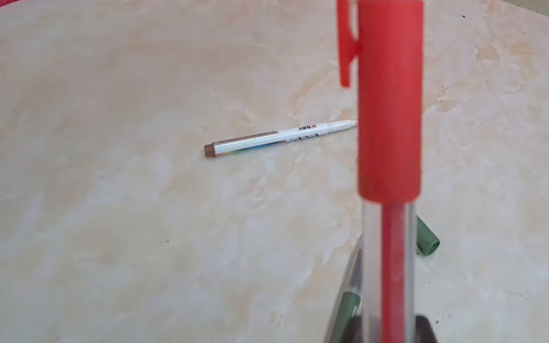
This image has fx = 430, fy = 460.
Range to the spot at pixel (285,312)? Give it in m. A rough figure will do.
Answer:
Somewhere near 0.29 m.
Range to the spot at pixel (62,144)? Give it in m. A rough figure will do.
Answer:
Somewhere near 0.40 m.
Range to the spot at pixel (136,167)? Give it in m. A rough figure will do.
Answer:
Somewhere near 0.37 m.
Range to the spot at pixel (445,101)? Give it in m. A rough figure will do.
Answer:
Somewhere near 0.40 m.
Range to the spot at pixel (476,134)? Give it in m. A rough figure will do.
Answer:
Somewhere near 0.37 m.
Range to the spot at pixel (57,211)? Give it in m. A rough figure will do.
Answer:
Somewhere near 0.36 m.
